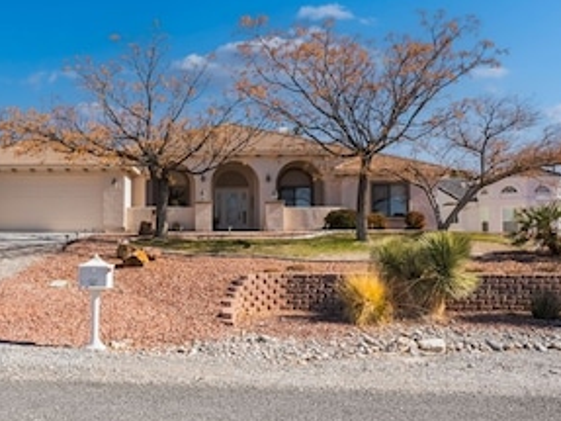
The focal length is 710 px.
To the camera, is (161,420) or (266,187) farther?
(266,187)

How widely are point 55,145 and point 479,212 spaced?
1989 centimetres

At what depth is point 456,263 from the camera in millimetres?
14278

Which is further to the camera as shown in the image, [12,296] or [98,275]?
[12,296]

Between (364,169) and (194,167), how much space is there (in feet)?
22.2

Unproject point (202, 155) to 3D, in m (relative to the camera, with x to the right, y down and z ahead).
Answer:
(-2.78, -1.92, 24.94)

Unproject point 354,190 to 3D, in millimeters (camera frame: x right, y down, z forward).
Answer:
(3253, -884, 33032)

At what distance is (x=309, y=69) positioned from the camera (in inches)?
908

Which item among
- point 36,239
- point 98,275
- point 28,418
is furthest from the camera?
point 36,239

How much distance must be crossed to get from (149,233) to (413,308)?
13012 mm

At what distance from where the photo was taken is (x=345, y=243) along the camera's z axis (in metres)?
22.3

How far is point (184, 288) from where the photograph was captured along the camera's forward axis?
50.4 feet

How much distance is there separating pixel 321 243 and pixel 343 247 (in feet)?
3.59

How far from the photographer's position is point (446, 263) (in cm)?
1420

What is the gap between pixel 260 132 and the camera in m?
24.7

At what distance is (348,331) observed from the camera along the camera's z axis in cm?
1259

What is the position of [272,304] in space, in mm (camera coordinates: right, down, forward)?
(-204, 2028, 15548)

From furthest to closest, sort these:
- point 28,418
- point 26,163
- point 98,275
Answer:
1. point 26,163
2. point 98,275
3. point 28,418

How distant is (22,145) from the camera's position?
73.0 feet

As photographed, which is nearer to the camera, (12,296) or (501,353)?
(501,353)

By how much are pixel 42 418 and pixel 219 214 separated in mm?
27833

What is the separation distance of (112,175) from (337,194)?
34.2 ft

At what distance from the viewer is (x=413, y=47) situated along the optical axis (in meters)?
23.2
